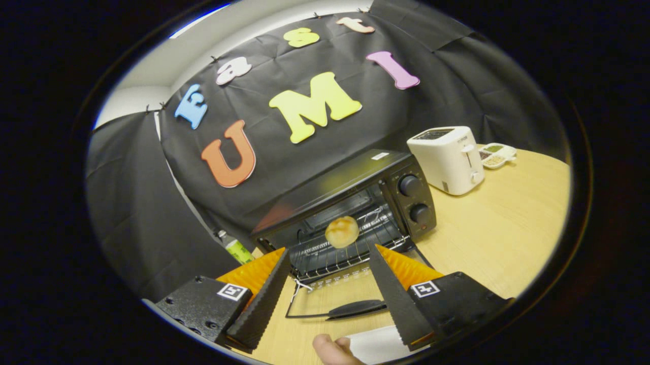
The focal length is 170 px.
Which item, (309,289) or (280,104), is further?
(280,104)

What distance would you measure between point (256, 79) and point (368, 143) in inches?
28.99

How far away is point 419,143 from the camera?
374 mm

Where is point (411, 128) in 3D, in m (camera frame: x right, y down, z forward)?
(0.358, -0.306, 0.617)

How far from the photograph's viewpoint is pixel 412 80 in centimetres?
54.6

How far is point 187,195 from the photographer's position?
0.730 meters

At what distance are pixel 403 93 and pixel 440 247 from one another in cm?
72.1

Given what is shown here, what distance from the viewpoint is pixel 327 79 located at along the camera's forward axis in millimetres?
634

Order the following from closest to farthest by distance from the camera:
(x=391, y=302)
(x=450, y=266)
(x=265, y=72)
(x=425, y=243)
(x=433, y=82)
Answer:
(x=391, y=302), (x=450, y=266), (x=425, y=243), (x=433, y=82), (x=265, y=72)

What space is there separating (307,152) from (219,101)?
0.683m

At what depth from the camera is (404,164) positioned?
23.2cm

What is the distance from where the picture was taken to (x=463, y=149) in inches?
10.18

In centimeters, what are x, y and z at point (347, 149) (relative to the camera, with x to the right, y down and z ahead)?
(7.6, -18.4, 65.8)

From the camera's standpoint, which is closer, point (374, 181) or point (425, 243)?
point (374, 181)

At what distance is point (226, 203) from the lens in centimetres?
74.4

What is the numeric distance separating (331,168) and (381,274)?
0.590 m

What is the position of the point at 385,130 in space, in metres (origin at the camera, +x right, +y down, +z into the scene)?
(0.234, -0.283, 0.625)

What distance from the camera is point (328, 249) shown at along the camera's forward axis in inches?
14.56

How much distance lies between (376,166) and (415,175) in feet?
0.221

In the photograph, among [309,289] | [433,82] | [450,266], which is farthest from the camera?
[433,82]

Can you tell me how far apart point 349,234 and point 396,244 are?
0.094m

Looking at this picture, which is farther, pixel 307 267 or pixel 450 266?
pixel 307 267

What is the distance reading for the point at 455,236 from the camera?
24.0cm
